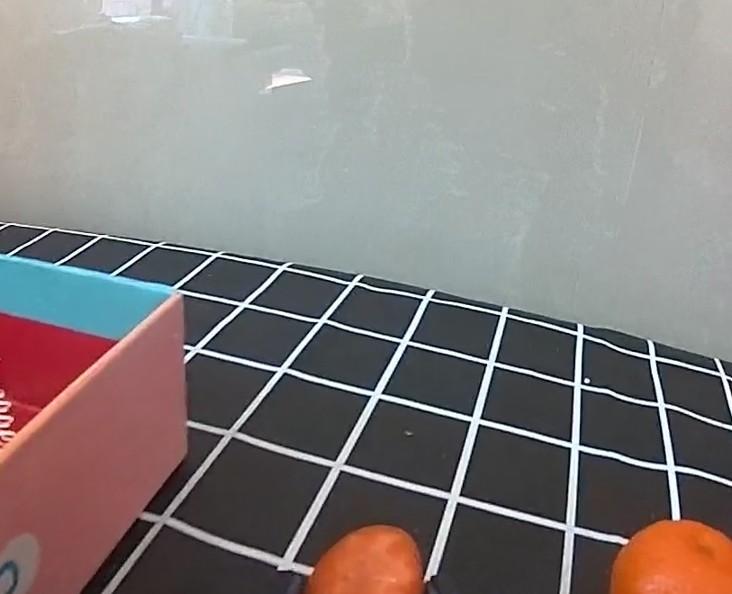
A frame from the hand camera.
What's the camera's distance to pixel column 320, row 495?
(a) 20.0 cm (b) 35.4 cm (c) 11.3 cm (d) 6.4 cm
a
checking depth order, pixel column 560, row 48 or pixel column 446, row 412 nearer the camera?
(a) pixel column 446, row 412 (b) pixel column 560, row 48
a
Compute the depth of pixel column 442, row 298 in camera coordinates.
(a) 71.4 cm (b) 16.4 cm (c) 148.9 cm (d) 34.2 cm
d
